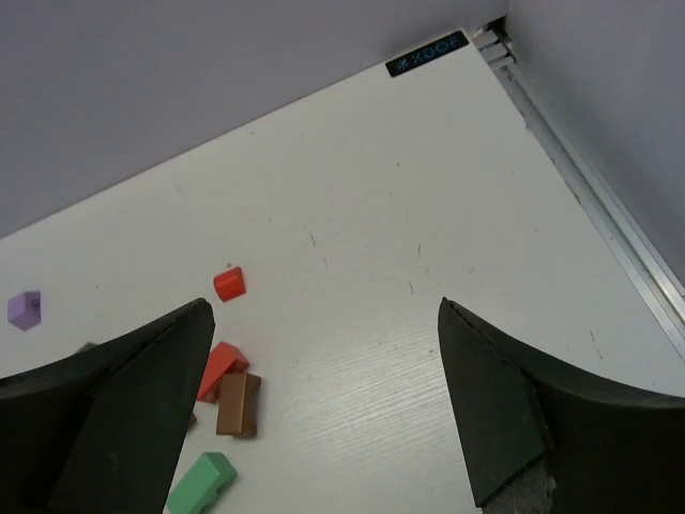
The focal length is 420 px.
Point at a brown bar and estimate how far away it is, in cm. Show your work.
Pixel: (237, 417)
Endpoints: (236, 436), (241, 374)
Span in the image = √((241 − 236)² + (436 − 374)²) = 62 px
Physical span ≈ 5.8 cm
Distance from the camera = focal length × physical span / span in the image = 420 × 5.8 / 62 = 39.3 cm
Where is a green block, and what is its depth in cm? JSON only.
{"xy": [212, 473], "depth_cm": 39.3}
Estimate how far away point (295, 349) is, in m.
0.449
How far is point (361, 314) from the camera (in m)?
0.442
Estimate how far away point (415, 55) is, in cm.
56.6
